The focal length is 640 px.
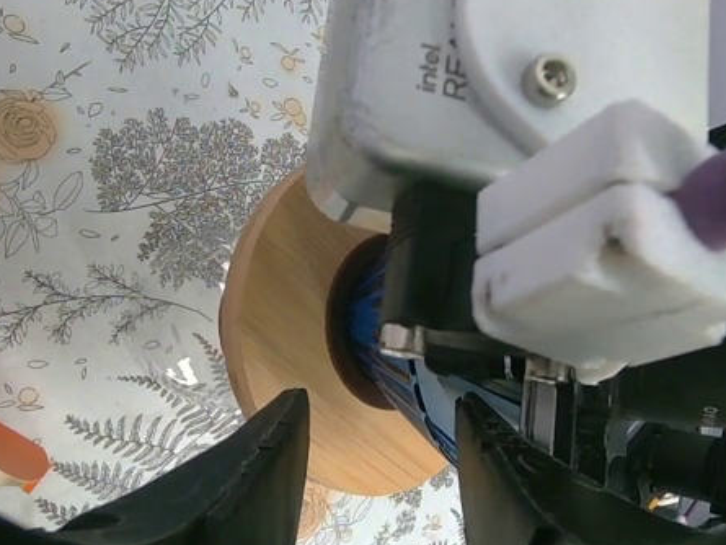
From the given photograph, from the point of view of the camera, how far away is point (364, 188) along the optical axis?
7.5 cm

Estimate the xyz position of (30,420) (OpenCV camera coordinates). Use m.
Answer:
(-0.145, 0.065, 0.277)

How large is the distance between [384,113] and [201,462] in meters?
0.060

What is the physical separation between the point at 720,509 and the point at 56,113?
59.5 cm

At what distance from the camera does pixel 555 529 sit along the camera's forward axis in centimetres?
6.7

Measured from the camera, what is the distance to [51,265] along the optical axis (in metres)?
0.287

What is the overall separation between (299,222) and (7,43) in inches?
6.92

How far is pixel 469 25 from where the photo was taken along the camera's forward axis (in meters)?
0.068

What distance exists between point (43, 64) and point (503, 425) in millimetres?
268

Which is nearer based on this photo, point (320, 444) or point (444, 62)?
point (444, 62)

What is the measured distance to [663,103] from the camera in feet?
0.240

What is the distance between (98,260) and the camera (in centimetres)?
29.9

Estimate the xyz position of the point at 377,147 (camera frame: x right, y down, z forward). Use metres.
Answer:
(0.002, -0.013, 0.068)

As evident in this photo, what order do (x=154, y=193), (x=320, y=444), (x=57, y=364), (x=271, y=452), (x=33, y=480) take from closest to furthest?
(x=271, y=452) < (x=320, y=444) < (x=33, y=480) < (x=57, y=364) < (x=154, y=193)

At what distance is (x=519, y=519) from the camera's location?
78 mm

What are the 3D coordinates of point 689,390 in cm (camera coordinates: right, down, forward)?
(6.8, 2.5, 12.8)

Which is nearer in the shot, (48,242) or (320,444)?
(320,444)

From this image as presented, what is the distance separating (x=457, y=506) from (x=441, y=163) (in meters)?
0.420

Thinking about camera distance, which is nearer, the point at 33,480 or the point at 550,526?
the point at 550,526

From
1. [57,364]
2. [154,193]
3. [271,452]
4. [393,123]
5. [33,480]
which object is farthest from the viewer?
[154,193]

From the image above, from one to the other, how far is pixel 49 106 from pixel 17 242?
0.203 feet

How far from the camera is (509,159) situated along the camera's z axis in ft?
0.229

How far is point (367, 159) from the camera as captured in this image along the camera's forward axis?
0.069 meters
